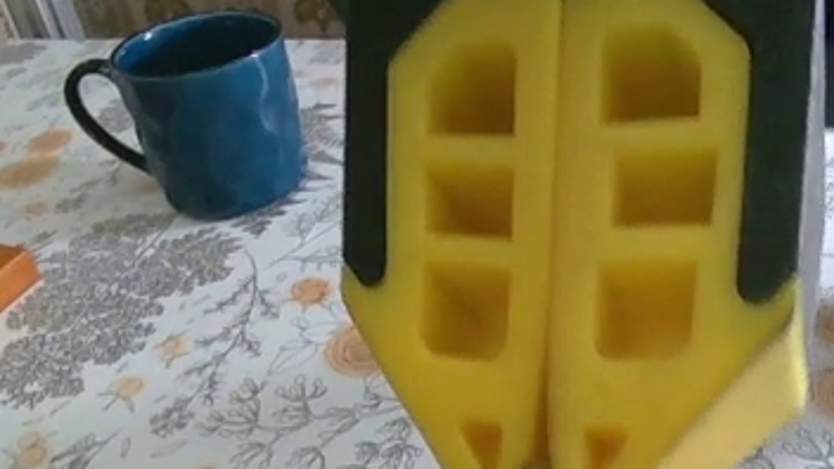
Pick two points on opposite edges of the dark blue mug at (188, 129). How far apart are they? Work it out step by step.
True size ≈ 11.1 cm
Edge pixels: (163, 25), (211, 218)
Size in pixels = √((211 - 163)² + (218 - 25)²) = 199 px
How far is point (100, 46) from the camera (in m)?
0.733
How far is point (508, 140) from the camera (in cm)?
9.9
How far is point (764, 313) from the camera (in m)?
0.090
